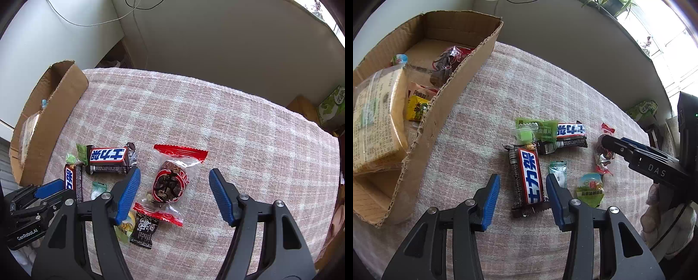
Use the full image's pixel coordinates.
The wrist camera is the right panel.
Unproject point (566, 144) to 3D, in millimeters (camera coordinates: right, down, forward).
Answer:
(52, 2, 153)

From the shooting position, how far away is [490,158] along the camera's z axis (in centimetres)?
13.4

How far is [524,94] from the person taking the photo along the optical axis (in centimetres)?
17.4

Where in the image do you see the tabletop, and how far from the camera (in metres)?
[504,90], 0.164 metres

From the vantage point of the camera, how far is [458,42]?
15.6 cm

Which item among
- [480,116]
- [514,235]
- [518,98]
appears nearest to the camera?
[514,235]

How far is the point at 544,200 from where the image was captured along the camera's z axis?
0.126 meters

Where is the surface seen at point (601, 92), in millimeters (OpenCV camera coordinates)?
(487, -317, 681)

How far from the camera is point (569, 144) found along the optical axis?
0.506ft

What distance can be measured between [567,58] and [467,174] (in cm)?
66.2

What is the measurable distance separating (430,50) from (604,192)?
37.2cm

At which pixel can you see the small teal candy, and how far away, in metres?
(559, 174), 0.152 metres

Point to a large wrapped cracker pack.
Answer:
[377, 120]

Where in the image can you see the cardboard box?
(456, 92)

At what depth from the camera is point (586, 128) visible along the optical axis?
0.658 feet

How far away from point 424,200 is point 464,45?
8.99 inches

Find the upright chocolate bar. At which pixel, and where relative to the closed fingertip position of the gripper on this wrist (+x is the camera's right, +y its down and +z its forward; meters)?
(529, 177), offset (0.006, -0.003, -0.008)

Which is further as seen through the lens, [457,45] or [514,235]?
[457,45]

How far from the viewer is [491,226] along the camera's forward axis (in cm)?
11.1

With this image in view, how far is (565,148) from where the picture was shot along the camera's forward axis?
17.2cm

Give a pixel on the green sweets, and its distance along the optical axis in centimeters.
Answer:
[536, 131], 14.5 centimeters

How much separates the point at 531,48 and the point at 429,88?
570 mm

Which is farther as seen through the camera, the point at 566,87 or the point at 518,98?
the point at 566,87
